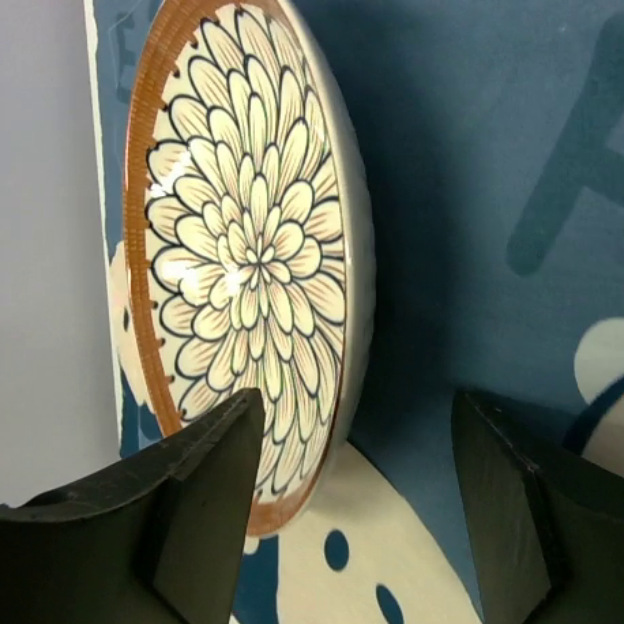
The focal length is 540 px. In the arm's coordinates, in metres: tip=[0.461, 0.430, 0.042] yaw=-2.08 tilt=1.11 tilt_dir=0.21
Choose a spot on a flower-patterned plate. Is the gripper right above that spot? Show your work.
Flower-patterned plate: at (248, 217)
Spot straight below the gripper: (416, 388)
Gap right in the picture ≈ -0.094 m
Gap up in the picture ≈ 0.057 m
Picture right, in the arm's axes = (cos(yaw), sin(yaw)) = (cos(-2.08), sin(-2.08)) = (-0.487, -0.873)
Picture up, in the arm's axes = (-sin(yaw), cos(yaw)) = (0.873, -0.487)
Move = gap right · picture right + gap up · picture up = -0.094 · (-0.487, -0.873) + 0.057 · (0.873, -0.487) = (0.096, 0.054) m
New position = tip + move = (0.461, 0.430) + (0.096, 0.054) = (0.557, 0.484) m
Distance to move = √(0.096² + 0.054²) = 0.110 m
Lined up (within 0.02 m)? 0.110 ≥ 0.02, so no
